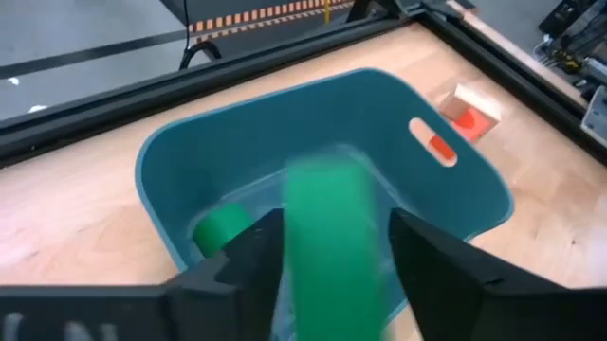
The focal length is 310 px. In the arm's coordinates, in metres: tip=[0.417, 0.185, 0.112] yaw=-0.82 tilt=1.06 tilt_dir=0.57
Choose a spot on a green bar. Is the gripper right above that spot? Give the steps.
Green bar: at (326, 236)
Going straight down, the gripper lands at: (334, 226)
Error right in the picture ≈ -0.003 m
Error up in the picture ≈ -0.005 m
Picture right, in the arm's axes = (cos(yaw), sin(yaw)) = (cos(-0.82), sin(-0.82)) = (0.682, -0.731)
Picture up, in the arm's axes = (-sin(yaw), cos(yaw)) = (0.731, 0.682)
Move = error right * picture right + error up * picture up = -0.003 * (0.682, -0.731) + (-0.005) * (0.731, 0.682) = (-0.006, -0.001) m
Target = tip + move = (0.417, 0.185) + (-0.006, -0.001) = (0.411, 0.184) m
Length of the move = sqrt((-0.006)^2 + (-0.001)^2) = 0.006 m
Lined up (within 0.02 m)? 0.006 < 0.02, so yes
